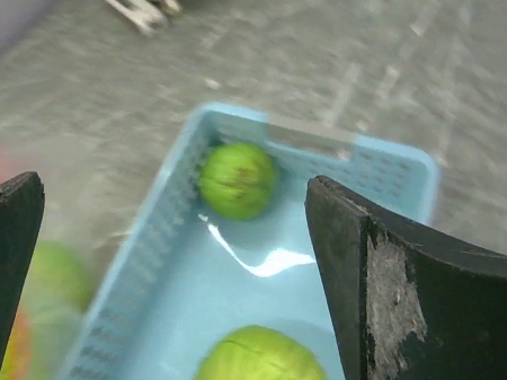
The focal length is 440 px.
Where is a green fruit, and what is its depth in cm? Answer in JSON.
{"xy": [258, 364], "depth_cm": 28.6}
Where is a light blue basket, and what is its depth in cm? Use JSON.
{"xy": [194, 276], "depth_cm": 41.4}
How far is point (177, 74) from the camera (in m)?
0.566
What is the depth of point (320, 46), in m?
0.541
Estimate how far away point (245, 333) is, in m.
0.314
